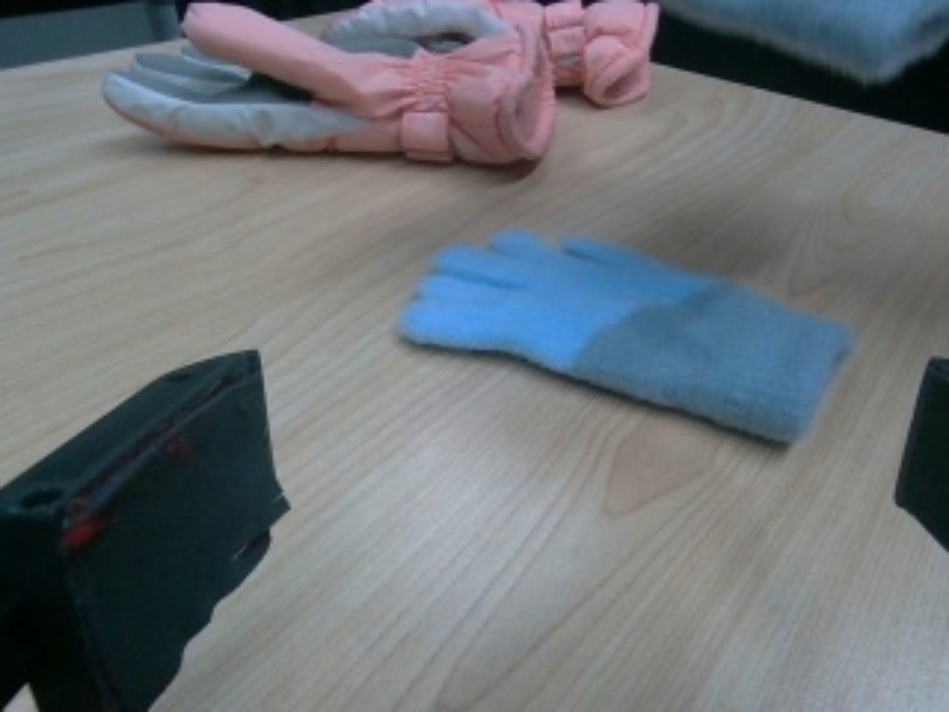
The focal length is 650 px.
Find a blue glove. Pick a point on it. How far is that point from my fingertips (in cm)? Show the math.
Where the fingertips would meet: pixel (579, 399), depth ≈ 11.4 cm
Blue glove: pixel (633, 324), depth ≈ 19.9 cm
Ahead = object depth − fingertip depth = 19.9 − 11.4 = 8.5 cm
Right of the fingertips ≈ 2.4 cm
Down from the fingertips ≈ -1.7 cm
Total distance = √(ahead² + right² + down²) = √(8.5² + 2.4² + (-1.7)²) = 9.0 cm
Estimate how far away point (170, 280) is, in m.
0.227
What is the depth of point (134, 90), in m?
0.291
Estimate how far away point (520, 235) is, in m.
0.248
